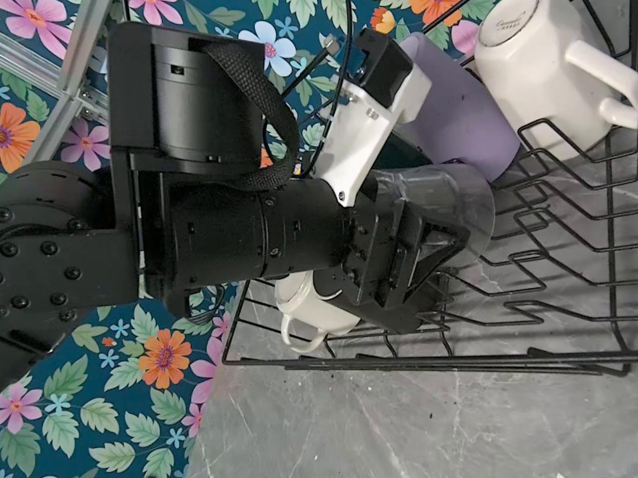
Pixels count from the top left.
Quick check: how far is the spot at (274, 50) from the lilac tumbler seen at (461, 111)?
[A] 840 mm [B] 105 mm [C] 210 mm [D] 420 mm
D
I want to know how far the spot at (630, 406) is from the camera.
[A] 114 mm [B] 245 mm
B
How far does the spot at (453, 221) lie from the point of view of this shot?
[A] 201 mm [B] 294 mm
B
The spot at (340, 263) vs the lilac tumbler seen at (461, 111): is the first one nearer the camera?
[A] No [B] Yes
B
